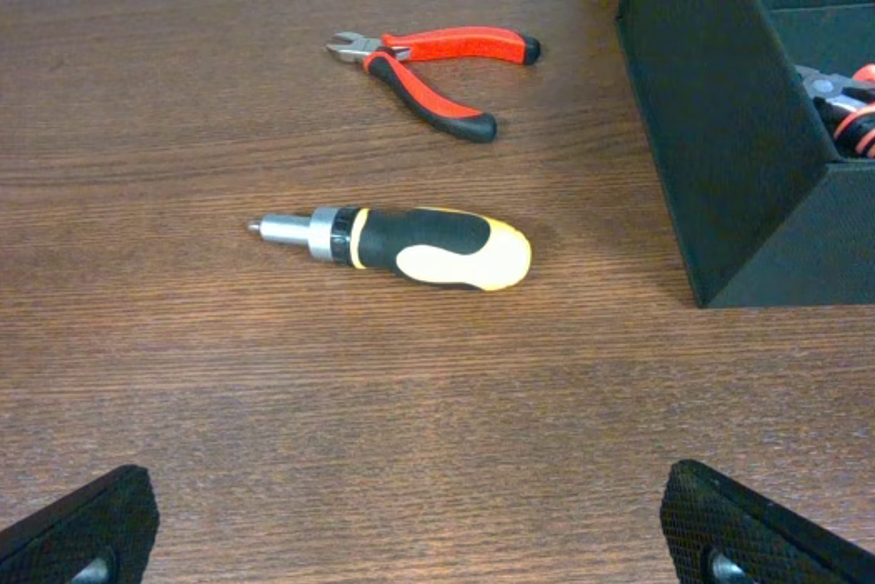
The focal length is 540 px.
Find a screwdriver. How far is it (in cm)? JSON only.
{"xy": [442, 247], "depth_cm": 19.7}
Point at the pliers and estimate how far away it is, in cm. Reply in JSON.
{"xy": [457, 42], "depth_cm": 28.0}
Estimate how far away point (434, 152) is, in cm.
25.8
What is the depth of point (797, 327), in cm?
20.5
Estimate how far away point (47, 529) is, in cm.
6.9
